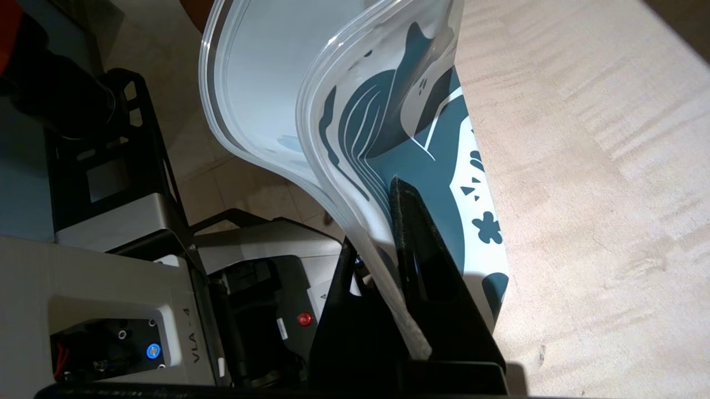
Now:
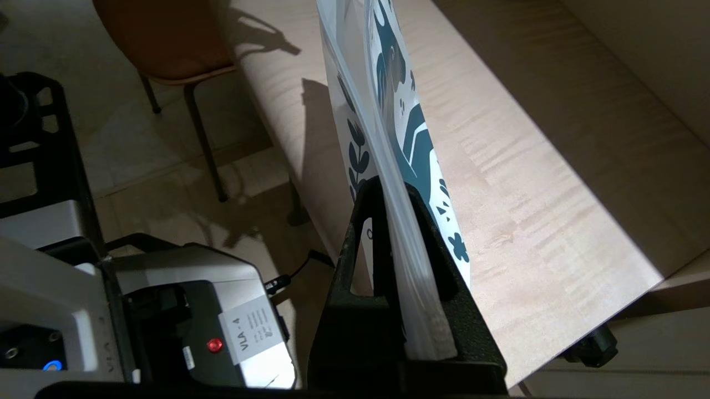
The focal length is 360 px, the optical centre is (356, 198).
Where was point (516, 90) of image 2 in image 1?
[681, 19]
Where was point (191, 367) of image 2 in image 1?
[284, 337]
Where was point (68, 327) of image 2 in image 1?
[157, 318]
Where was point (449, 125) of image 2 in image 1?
[561, 90]
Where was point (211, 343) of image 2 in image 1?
[301, 317]
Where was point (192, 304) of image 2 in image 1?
[282, 277]
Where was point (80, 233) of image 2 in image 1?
[164, 225]
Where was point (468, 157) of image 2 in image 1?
[592, 136]
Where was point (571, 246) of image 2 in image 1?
out of view
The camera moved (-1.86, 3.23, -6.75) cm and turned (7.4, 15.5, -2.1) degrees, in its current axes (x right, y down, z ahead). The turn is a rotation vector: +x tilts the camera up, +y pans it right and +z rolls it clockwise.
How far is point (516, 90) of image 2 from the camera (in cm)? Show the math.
Match in image 1: (681, 19)
Lens distortion: small
Corrected for the turn = (681, 19) rotated by (-7.4, -15.5, 2.1) degrees = (530, 106)
Disparity in y = 106 - 90 = 16 px
Pixels from centre = 106 - 198 = -92 px
Depth = (focal length * move down - pixels from centre * move ahead) / disparity = (360 * 3.23 - (-92) * (-6.75)) / 16 = (1162.8 - 621) / 16 = 541.8 / 16 = 33.9 cm
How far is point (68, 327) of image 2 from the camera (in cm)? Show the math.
Match in image 1: (157, 318)
Lens distortion: small
Corrected for the turn = (157, 318) rotated by (-7.4, -15.5, 2.1) degrees = (-24, 397)
Disparity in x = -24 - 68 = -92 px
Pixels from centre = -24 - 356 = -380 px
Depth = (focal length * move right - pixels from centre * move ahead) / disparity = (360 * (-1.86) - (-380) * (-6.75)) / (-92) = (-669.6 - 2565) / (-92) = -3234.6 / (-92) = 35.2 cm
